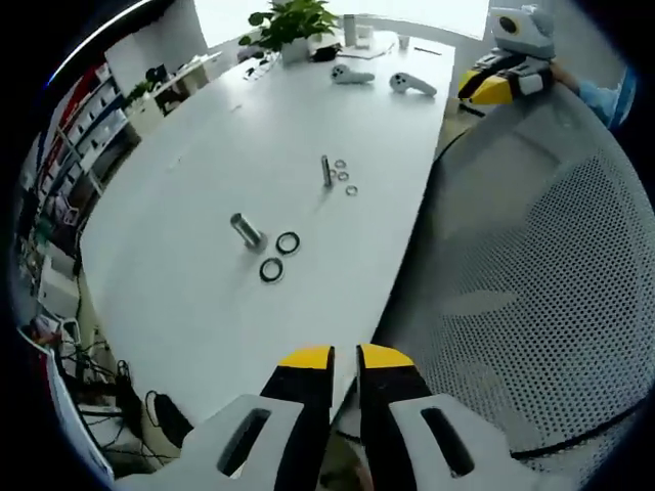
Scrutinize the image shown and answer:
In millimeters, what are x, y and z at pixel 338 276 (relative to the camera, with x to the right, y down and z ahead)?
(-4, 34, 276)

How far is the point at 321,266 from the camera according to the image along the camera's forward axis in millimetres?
283

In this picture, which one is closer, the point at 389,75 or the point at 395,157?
the point at 395,157

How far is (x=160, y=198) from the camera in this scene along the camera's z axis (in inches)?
14.98

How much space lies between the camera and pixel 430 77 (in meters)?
0.549

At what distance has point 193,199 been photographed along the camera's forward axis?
359mm

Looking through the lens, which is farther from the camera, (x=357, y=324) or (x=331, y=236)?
(x=331, y=236)

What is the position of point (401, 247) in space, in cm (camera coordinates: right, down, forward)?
(8.1, -0.4, 28.5)

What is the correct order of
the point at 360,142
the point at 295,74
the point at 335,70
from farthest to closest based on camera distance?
the point at 295,74 → the point at 335,70 → the point at 360,142

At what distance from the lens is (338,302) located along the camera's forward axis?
0.863 ft

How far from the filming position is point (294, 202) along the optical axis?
328 millimetres

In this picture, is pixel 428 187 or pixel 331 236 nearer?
pixel 331 236

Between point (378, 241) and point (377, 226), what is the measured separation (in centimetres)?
2.4

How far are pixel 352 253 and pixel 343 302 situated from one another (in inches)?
2.61

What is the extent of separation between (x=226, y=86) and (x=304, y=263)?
0.954 m

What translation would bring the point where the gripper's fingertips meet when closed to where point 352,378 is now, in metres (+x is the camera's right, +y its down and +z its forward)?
(0.016, 0.102, 0.100)

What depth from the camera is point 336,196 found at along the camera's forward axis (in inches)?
12.85

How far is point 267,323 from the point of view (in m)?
0.257

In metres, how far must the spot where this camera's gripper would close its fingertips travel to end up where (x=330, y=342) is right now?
0.135

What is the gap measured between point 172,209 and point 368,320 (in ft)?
1.464

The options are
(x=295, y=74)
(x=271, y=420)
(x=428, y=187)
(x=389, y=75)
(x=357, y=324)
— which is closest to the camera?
(x=271, y=420)

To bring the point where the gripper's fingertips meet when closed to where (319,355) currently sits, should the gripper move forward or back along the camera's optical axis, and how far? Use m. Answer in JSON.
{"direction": "back", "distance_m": 0.027}

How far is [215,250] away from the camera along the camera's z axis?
0.306 metres

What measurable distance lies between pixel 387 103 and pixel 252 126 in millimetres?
343

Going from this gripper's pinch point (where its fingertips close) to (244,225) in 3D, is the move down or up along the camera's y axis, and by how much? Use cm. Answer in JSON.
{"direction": "up", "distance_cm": 8.1}

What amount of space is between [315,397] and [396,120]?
1.647ft

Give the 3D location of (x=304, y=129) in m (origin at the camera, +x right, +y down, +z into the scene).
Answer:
(-0.079, -0.259, 0.412)
